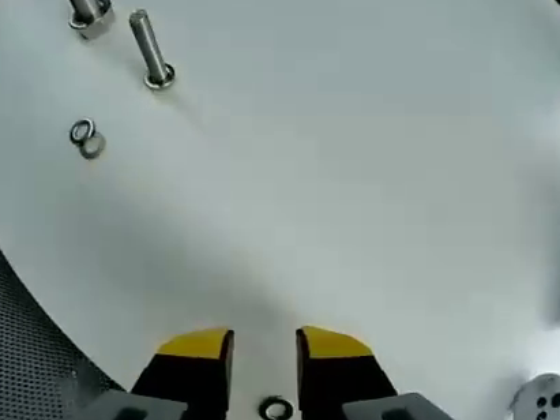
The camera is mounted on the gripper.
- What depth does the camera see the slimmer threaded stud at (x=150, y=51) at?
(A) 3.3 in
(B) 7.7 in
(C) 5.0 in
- C
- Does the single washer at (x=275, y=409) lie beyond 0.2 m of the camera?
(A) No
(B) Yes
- A
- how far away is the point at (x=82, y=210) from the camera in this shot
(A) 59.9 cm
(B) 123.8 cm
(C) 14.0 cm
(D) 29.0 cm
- C
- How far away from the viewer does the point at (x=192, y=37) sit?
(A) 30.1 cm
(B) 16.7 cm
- B
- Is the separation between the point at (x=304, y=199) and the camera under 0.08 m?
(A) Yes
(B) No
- B
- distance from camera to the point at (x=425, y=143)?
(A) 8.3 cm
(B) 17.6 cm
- B
